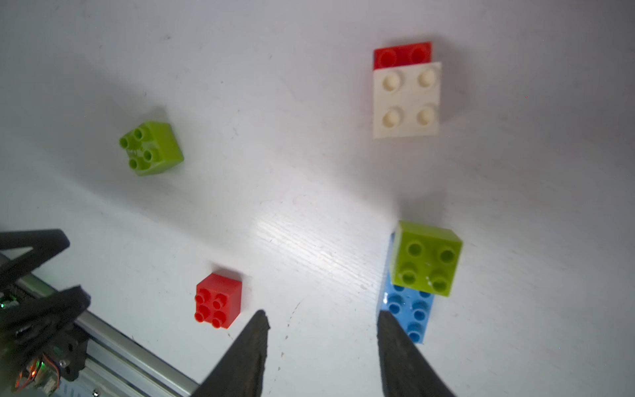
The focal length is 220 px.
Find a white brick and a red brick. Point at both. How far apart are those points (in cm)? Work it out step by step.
White brick: at (405, 100), depth ≈ 10.9 cm
Red brick: at (402, 55), depth ≈ 12.1 cm
Difference across the image ≈ 2.8 cm
Depth difference = 12.1 − 10.9 = 1.2 cm
Distance = √(difference across the image² + depth difference²) = √(2.8² + 1.2²) = 3.0 cm
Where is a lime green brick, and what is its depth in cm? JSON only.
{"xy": [425, 257], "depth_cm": 12.3}
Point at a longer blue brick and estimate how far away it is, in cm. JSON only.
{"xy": [408, 309], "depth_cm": 15.0}
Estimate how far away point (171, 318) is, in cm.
22.5
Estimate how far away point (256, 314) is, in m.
0.089
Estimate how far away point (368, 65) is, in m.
0.143
